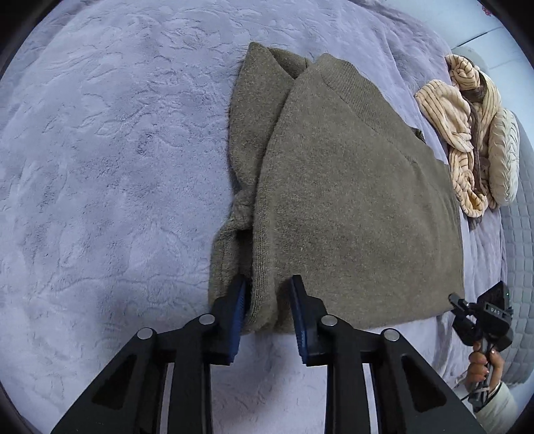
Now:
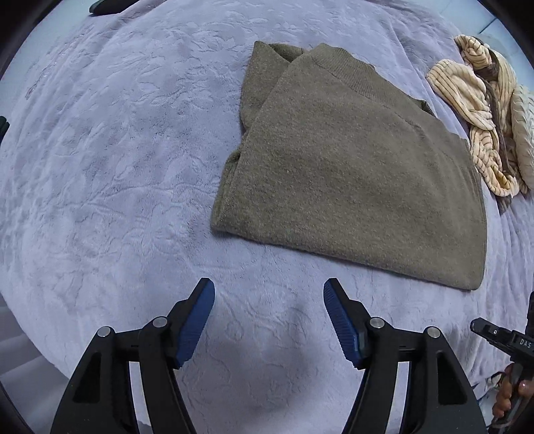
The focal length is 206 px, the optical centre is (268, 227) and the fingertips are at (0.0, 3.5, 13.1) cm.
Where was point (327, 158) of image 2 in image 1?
[343, 224]
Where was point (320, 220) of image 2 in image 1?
[332, 299]
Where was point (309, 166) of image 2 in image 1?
[325, 238]
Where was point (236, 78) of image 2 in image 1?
[220, 94]
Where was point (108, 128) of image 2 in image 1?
[42, 173]
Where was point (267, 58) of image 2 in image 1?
[266, 69]
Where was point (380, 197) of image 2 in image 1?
[387, 258]
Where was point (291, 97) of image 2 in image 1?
[302, 133]
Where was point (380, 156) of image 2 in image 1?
[389, 210]
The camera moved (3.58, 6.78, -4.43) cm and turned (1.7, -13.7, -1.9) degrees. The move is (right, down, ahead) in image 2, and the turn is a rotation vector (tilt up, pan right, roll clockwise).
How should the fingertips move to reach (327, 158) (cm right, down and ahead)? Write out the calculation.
Same point in image 1: (343, 224)
Lens distortion: small
With the camera's turn undone = (343, 224) rotated by (-1.7, 13.7, 1.9) degrees = (405, 234)
Disparity in x = 405 - 327 = 78 px
Pixels from centre = 405 - 268 = 137 px
Depth = (focal length * move right - pixels from centre * move ahead) / disparity = (206 * 3.58 - 137 * (-4.43)) / 78 = (737.48 - (-606.91)) / 78 = 1344.39 / 78 = 17.2 cm
Right of the camera ≈ 5.2 cm
Down from the camera ≈ -6.2 cm
From the fingertips = (right, down, depth) - fingertips = (5.2, -6.2, 17.2) - (0.0, 3.5, 13.1) = (5.2, -9.7, 4.1) cm
Between the fingers? no
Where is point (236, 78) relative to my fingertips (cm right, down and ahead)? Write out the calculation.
Same point in image 1: (220, 94)
Lens distortion: large, but it mostly cancels out here
With the camera's turn undone = (220, 94) rotated by (-1.7, 13.7, 1.9) degrees = (275, 105)
Disparity in x = 275 - 236 = 39 px
Pixels from centre = 275 - 268 = 7 px
Depth = (focal length * move right - pixels from centre * move ahead) / disparity = (206 * 3.58 - 7 * (-4.43)) / 39 = (737.48 - (-31.01)) / 39 = 768.49 / 39 = 19.7 cm
Right of the camera ≈ -3.9 cm
Down from the camera ≈ -17.8 cm
From the fingertips = (right, down, depth) - fingertips = (-3.9, -17.8, 19.7) - (0.0, 3.5, 13.1) = (-3.9, -21.3, 6.6) cm
Between the fingers? no
